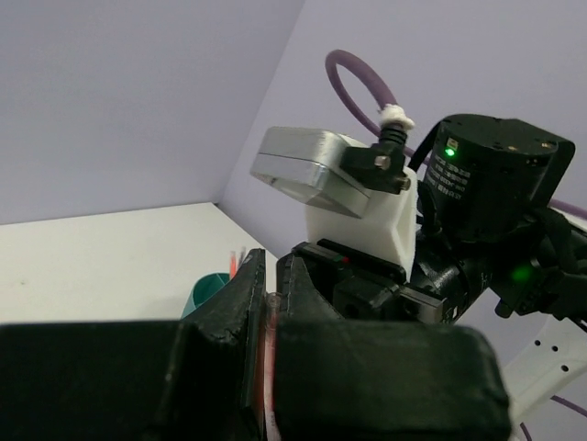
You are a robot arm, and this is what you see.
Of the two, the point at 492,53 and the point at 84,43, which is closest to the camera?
The point at 84,43.
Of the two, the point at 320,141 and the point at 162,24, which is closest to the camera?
The point at 320,141.
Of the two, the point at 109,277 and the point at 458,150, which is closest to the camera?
The point at 458,150.
